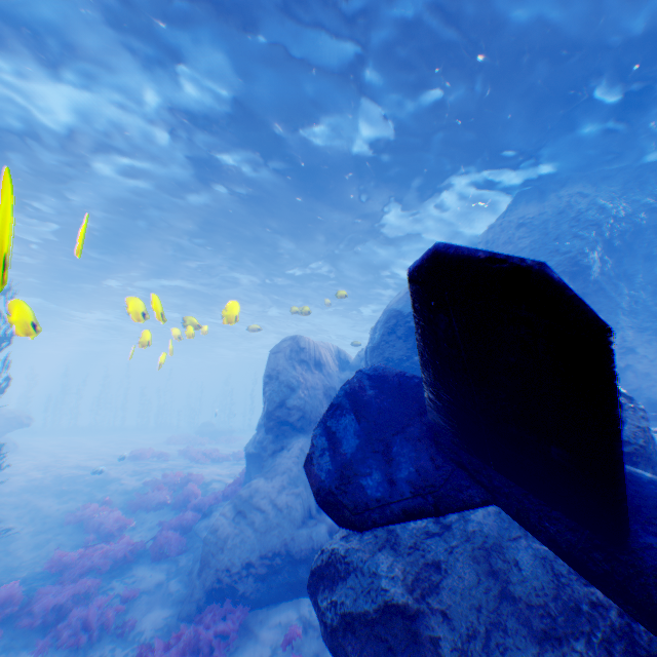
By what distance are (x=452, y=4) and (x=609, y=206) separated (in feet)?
28.6

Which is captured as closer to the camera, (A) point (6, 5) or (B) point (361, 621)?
(B) point (361, 621)

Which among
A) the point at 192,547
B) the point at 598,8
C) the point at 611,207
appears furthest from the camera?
the point at 611,207

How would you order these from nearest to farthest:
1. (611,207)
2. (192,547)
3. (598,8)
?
(598,8) → (192,547) → (611,207)

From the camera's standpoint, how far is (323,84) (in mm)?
9445

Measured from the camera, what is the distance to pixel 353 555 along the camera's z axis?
15.1 ft

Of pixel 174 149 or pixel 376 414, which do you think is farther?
pixel 174 149

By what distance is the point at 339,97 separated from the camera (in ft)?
32.2

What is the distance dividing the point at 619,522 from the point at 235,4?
11.1 meters

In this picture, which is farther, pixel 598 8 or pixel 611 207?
pixel 611 207

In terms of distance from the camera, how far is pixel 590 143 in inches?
443

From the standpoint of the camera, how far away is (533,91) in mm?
9492

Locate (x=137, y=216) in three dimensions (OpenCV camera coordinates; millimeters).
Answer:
(-9571, -5619, 16422)

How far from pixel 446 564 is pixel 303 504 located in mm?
5589

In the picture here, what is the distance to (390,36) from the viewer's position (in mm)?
8172

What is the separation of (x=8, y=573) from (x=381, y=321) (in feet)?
46.7

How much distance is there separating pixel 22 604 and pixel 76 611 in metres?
1.89

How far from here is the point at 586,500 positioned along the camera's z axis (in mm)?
2180

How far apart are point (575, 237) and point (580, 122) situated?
3575mm

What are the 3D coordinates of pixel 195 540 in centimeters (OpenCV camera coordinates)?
(-457, 728, 1128)

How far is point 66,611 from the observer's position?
8.41 meters

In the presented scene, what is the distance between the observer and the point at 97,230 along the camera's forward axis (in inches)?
706

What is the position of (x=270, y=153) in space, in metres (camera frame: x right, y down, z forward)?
(-2.13, -6.44, 12.09)
